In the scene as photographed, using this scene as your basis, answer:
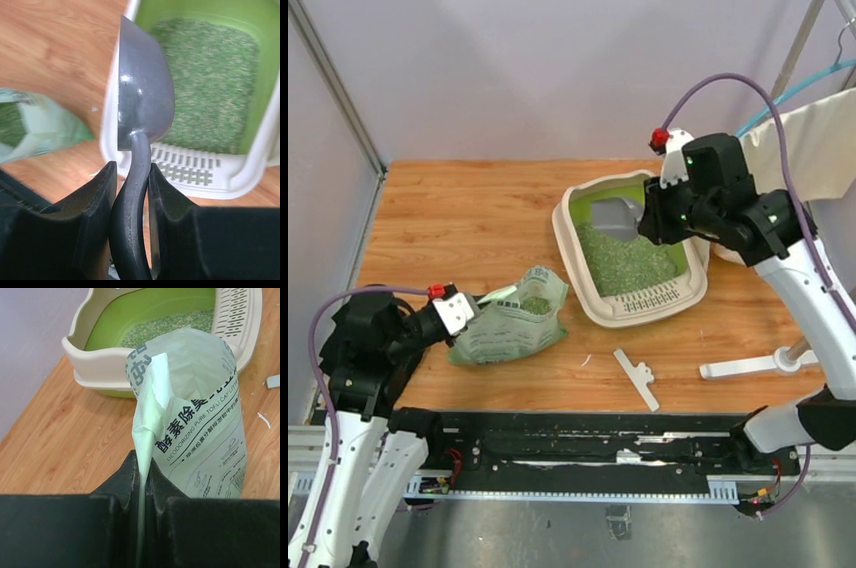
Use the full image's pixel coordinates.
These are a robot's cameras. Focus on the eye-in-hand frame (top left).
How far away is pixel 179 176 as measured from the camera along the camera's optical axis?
37.3cm

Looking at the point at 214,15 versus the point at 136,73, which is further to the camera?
the point at 214,15

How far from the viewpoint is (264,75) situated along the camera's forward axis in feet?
1.356

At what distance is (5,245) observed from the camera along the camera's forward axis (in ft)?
0.112

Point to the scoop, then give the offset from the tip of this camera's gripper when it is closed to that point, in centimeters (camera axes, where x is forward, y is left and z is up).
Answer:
(143,99), offset (-1.1, -0.7, 4.3)

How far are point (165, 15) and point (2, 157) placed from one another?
398mm

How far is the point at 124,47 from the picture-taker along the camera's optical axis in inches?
5.75

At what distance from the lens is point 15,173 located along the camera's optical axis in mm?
517

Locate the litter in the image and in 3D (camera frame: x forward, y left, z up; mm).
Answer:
[208,81], at (448, -136, 115)

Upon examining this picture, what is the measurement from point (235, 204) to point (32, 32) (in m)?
0.580

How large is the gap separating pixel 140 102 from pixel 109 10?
44.5 centimetres

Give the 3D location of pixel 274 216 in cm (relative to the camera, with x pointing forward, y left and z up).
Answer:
(3.2, -2.0, -1.1)

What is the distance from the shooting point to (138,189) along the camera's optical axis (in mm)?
114

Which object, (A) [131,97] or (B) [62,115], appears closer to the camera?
(A) [131,97]

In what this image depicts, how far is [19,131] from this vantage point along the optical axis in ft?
1.306

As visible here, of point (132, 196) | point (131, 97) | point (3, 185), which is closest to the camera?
point (132, 196)

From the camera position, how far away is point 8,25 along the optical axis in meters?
0.527

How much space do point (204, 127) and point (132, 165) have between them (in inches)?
13.69

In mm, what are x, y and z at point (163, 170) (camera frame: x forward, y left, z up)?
(377, -39, -51)
